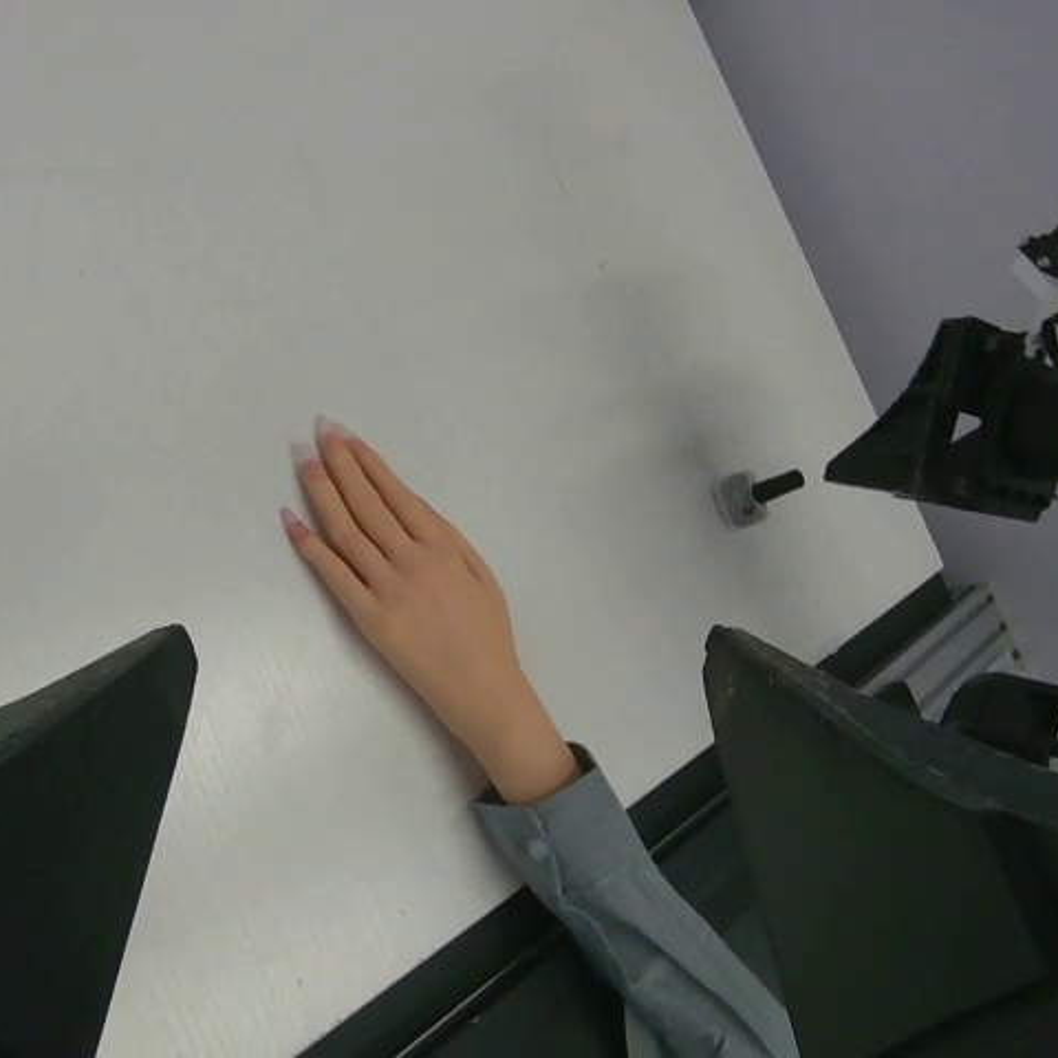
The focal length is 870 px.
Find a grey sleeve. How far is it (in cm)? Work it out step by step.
Location: (574, 847)
Edges: (593, 961), (678, 896)
Size in the image = sqrt((678 - 593)^2 + (961 - 896)^2) = 107 px
Physical size ≈ 5.6 cm
Depth = focal length * physical size / size in the image = 870 * 5.6 / 107 = 45.5 cm
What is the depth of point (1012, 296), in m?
0.743
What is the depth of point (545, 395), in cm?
58.4
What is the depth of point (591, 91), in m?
0.708
